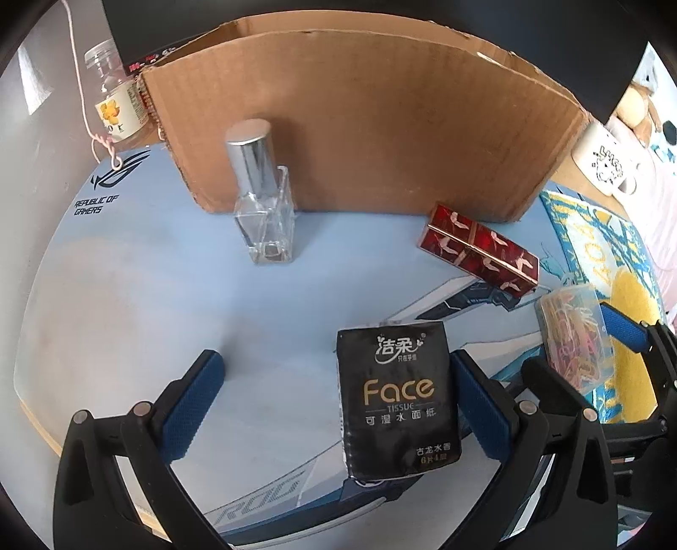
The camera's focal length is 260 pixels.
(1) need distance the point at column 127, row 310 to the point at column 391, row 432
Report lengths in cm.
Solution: 16.0 cm
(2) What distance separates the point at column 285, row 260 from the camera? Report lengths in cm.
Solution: 13.8 cm
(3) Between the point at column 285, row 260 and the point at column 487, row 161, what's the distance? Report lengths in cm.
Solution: 11.9 cm
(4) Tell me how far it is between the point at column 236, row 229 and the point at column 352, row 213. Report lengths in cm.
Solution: 7.2 cm
